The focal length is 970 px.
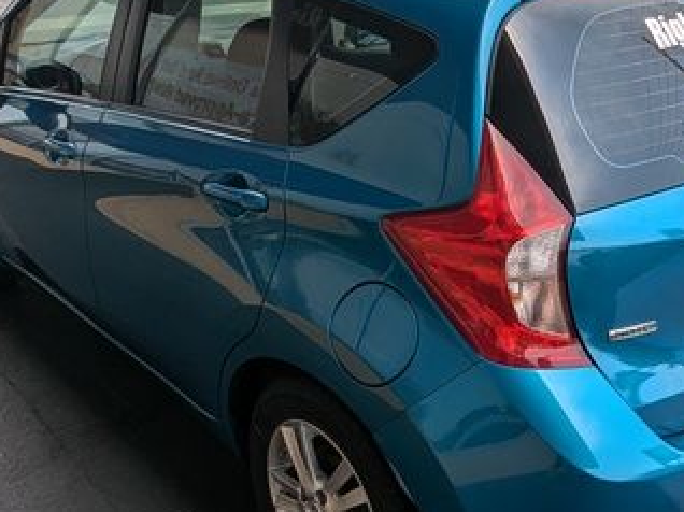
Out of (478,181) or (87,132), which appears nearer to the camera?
(478,181)

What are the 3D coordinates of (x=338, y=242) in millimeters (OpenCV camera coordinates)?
(-5, -32, 2193)

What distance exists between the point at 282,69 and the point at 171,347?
959 millimetres

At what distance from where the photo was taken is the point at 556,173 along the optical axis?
200cm

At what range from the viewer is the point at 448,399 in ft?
6.50

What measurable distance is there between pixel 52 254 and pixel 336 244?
182cm

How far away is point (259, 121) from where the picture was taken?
2.52m

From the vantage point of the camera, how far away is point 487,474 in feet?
6.46

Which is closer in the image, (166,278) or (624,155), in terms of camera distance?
(624,155)

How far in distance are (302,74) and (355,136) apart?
0.31 m

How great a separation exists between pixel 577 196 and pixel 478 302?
310 millimetres

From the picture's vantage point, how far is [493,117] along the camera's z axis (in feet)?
6.57

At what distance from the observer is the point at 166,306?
292 centimetres

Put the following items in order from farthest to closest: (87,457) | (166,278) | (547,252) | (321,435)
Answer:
1. (87,457)
2. (166,278)
3. (321,435)
4. (547,252)

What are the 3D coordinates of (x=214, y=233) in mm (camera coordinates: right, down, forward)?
(-334, -60, 2611)

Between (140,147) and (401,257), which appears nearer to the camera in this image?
(401,257)

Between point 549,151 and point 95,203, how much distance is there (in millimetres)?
1733

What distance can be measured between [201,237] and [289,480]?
69 cm

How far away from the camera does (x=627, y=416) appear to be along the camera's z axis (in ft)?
6.50

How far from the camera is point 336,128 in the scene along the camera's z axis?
2.29m

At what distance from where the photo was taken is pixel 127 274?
312 cm

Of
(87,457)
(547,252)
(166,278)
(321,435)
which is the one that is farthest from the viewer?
(87,457)

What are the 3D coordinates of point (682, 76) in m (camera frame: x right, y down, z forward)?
(0.83, -0.44, 2.28)
